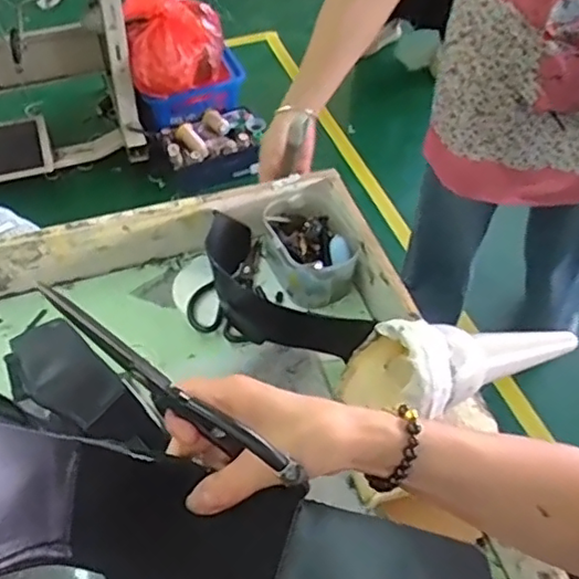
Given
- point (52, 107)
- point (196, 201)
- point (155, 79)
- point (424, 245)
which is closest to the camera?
point (196, 201)

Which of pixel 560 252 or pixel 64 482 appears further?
pixel 560 252

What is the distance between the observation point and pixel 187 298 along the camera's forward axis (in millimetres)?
791

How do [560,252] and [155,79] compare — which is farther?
[155,79]

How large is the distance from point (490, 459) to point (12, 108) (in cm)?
211.4

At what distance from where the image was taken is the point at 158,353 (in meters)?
0.752

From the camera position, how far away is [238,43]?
2.379 metres

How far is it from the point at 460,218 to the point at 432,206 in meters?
0.066

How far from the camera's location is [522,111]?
107.7 cm

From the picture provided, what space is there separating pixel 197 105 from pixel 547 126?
1.129 meters

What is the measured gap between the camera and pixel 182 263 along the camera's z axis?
0.833 meters

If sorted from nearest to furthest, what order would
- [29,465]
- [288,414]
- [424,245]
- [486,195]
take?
1. [29,465]
2. [288,414]
3. [486,195]
4. [424,245]

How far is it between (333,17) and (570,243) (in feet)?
2.783

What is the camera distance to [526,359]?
0.562 meters

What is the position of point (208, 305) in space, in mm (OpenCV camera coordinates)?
(-100, 20, 783)

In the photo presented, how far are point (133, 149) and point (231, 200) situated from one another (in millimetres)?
1194

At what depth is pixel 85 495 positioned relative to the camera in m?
0.348

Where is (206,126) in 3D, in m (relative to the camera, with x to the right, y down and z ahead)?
(-0.254, -0.493, 1.937)

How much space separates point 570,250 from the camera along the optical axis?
146.2 cm

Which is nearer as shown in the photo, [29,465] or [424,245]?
[29,465]

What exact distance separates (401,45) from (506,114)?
1368 mm

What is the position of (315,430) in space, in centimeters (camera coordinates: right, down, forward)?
(1.5, 8.2, 37.3)

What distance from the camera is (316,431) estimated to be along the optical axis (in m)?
0.373
